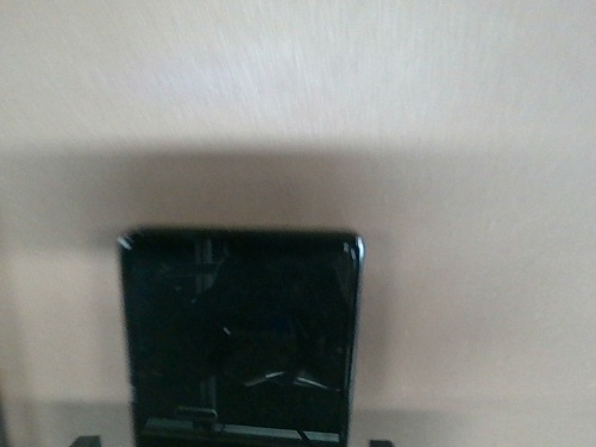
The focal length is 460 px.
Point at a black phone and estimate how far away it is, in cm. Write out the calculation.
Position in the image: (239, 377)
Edges: (132, 397), (351, 397)
Apparent size = 351 - 132 = 219 px
True size ~ 6.9 cm
Depth = focal length * true size / apparent size = 460 * 6.9 / 219 = 14.5 cm
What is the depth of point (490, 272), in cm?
13.9
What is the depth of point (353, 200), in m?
0.13
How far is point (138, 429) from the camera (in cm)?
14.8
